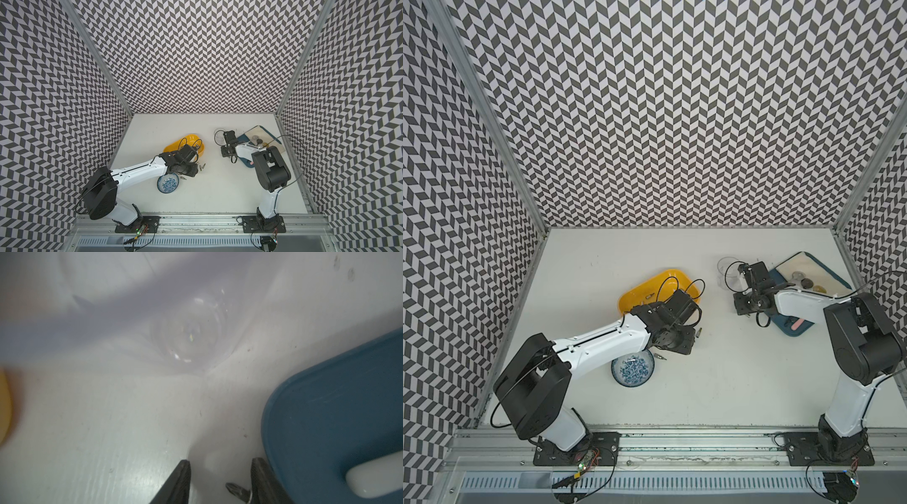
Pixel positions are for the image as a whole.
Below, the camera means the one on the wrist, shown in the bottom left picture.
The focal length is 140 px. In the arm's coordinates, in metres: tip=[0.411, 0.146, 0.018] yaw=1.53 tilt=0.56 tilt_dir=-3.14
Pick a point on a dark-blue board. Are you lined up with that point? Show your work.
Dark-blue board: at (326, 415)
Spot straight below the gripper: (214, 459)
Gap right in the image ≈ 0.079 m
Gap up in the image ≈ 0.029 m
Image right, in the arm's axes = (cos(yaw), sin(yaw)) = (cos(1.53), sin(1.53)) = (0.041, 0.999)
Image up, in the arm's axes = (-sin(yaw), cos(yaw)) = (-0.999, 0.041)
Move = gap right × image right + gap up × image up = 0.079 × (0.041, 0.999) + 0.029 × (-0.999, 0.041) = (-0.026, 0.080) m
Target = tip + move = (0.411, 0.146) + (-0.026, 0.080) = (0.385, 0.226) m
Length of the move = √((-0.026)² + 0.080²) = 0.084 m
Lined up (within 0.02 m)? 0.084 ≥ 0.02, so no
